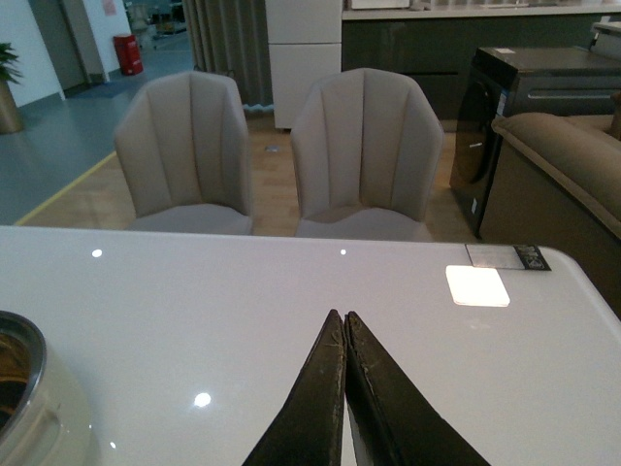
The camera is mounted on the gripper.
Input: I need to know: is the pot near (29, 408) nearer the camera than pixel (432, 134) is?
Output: Yes
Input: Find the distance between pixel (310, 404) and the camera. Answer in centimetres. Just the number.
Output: 6.8
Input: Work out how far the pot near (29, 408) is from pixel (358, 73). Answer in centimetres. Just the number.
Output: 107.8
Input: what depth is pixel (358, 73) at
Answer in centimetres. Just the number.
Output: 111.7
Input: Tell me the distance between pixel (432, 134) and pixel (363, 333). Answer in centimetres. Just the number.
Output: 109.4
